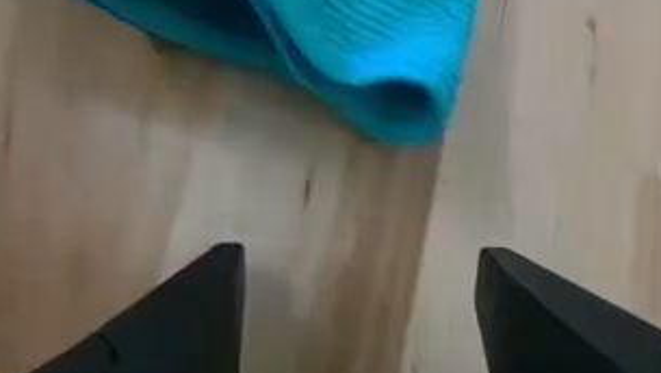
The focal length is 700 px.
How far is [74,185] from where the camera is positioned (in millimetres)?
103

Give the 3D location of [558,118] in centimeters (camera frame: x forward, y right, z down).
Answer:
(14.4, 4.6, -1.4)

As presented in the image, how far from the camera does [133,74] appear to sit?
109mm

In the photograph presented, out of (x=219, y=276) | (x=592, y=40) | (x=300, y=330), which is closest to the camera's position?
(x=219, y=276)

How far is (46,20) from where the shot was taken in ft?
0.344

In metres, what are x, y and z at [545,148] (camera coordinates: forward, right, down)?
(0.141, 0.043, -0.008)

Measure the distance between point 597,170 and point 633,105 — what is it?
2.0cm

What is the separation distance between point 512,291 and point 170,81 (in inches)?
2.40

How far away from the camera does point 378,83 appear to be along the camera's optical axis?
109 millimetres

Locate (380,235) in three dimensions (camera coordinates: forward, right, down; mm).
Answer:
(123, 8, 8)

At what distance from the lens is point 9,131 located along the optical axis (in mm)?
100

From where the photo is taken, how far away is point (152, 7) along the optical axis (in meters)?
0.103

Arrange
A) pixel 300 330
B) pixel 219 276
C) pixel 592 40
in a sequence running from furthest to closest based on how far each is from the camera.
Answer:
pixel 592 40 → pixel 300 330 → pixel 219 276

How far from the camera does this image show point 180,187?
0.359ft

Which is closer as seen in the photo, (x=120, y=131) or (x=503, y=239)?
(x=120, y=131)

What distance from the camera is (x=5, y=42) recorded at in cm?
10.2

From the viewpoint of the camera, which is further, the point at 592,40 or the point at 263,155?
the point at 592,40

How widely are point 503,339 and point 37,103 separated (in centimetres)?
7.5

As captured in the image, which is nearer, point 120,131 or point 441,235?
point 120,131

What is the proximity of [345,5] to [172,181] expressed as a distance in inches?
1.50

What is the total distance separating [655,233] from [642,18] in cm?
4.9

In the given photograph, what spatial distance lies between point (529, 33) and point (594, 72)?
0.059 feet

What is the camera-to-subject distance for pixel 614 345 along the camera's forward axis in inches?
2.91
